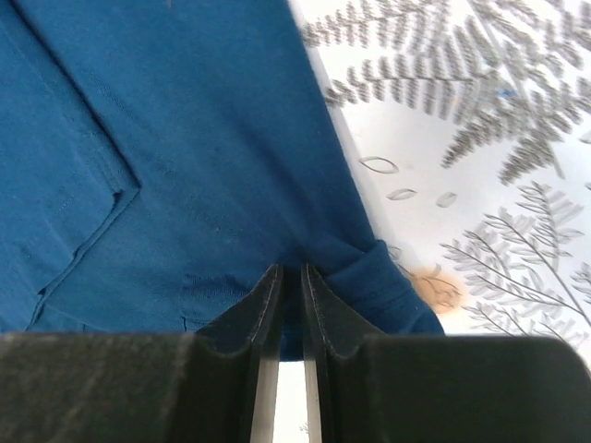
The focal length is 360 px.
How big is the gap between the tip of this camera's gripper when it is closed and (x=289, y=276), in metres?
0.002

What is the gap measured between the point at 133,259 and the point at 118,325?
0.051 meters

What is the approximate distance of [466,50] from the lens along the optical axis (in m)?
0.105

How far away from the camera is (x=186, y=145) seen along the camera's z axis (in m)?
0.143

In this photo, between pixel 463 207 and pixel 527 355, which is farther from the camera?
pixel 463 207

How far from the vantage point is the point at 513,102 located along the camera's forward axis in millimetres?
107

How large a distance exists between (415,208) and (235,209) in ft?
0.228

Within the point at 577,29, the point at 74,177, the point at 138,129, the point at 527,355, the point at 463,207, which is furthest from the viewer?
the point at 74,177

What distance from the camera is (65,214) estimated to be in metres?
0.181

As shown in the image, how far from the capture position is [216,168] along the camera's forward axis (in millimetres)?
143

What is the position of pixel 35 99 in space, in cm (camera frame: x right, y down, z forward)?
(-11.4, -5.5, 15.7)

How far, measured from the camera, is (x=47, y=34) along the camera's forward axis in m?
0.142

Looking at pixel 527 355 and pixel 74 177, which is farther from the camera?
pixel 74 177

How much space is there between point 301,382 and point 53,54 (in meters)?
0.185

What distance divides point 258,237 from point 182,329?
7.4cm

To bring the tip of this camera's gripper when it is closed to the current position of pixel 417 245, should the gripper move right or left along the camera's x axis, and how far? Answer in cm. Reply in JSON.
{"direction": "right", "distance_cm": 4.7}

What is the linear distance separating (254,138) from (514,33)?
0.282ft

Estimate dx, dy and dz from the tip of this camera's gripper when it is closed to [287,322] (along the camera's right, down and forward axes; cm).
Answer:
(-0.2, 2.1, 0.2)

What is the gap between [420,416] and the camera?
0.032 meters

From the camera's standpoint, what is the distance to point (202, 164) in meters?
0.144

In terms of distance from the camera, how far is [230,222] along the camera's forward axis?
5.96 inches

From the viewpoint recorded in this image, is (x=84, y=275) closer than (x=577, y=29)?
No

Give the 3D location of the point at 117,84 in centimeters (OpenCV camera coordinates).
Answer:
(-7.0, -5.6, 14.1)

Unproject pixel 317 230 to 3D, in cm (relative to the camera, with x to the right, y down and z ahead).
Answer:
(0.8, 0.2, 13.9)

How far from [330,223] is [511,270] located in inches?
2.63

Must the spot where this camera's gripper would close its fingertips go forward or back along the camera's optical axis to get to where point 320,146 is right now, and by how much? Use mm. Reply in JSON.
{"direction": "back", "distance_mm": 22}

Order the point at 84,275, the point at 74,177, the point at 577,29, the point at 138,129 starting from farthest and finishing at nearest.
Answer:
1. the point at 84,275
2. the point at 74,177
3. the point at 138,129
4. the point at 577,29
